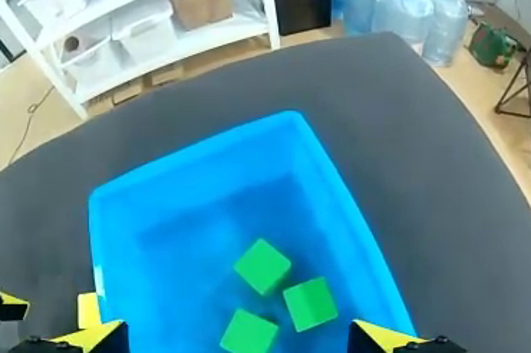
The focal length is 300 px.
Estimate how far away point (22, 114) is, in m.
1.662
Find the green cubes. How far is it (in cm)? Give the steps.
Position in the image: (250, 337)
Endpoints: (228, 326), (272, 348)
Size in pixels = √((272 - 228)² + (348 - 326)²) = 49 px
True size ≈ 3.2 cm
Depth = focal length × true size / size in pixels = 300 × 3.2 / 49 = 19.6 cm
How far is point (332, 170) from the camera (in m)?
0.186
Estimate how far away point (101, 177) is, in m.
0.311
